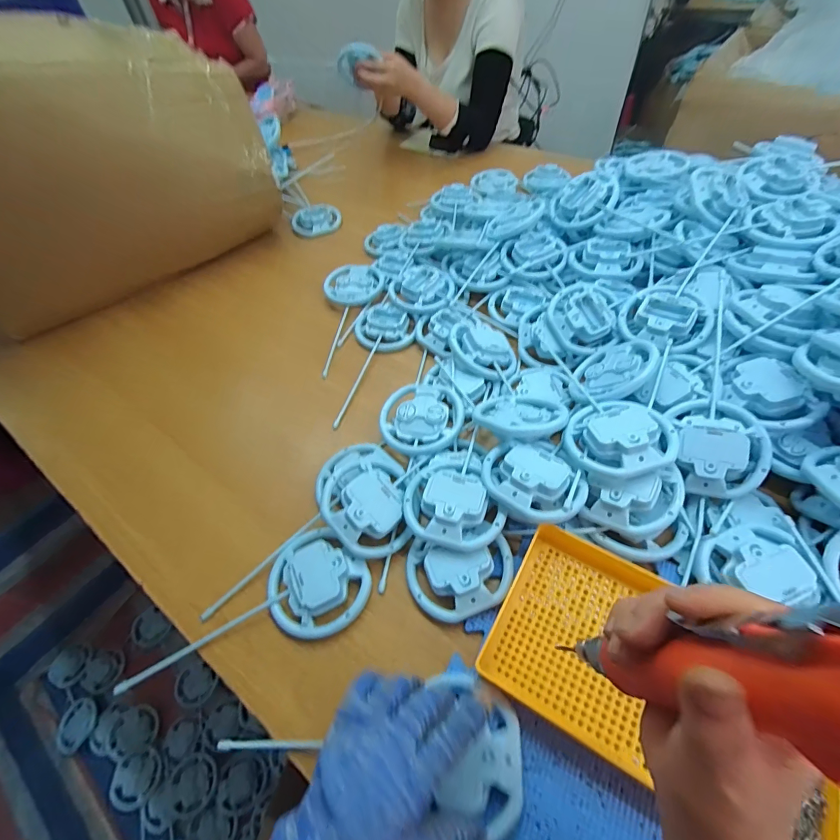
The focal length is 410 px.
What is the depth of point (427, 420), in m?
0.483
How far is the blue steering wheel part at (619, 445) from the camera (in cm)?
40.8
